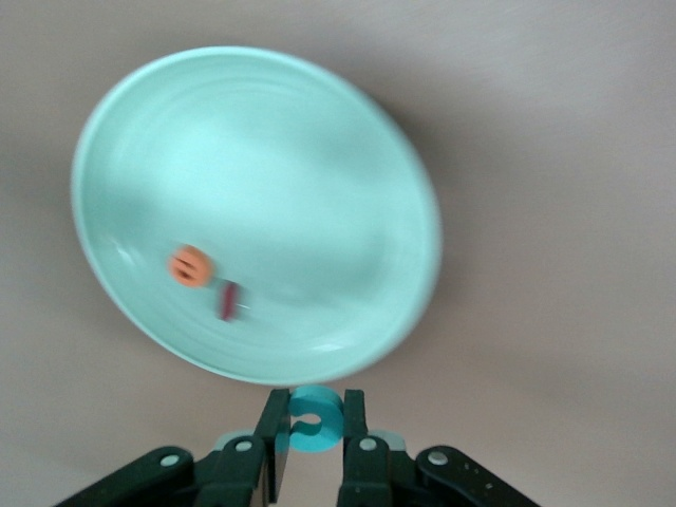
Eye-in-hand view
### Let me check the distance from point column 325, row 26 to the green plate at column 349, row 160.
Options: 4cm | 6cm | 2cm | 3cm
6cm

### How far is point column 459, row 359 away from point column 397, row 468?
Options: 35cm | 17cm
17cm

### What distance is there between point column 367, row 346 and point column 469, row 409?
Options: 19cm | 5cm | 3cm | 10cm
10cm

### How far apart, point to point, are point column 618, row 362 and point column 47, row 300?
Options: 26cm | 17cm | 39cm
39cm

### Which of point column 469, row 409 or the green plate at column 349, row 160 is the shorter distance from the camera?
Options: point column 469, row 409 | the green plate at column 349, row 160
the green plate at column 349, row 160

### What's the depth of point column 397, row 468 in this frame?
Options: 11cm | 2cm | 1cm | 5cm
11cm

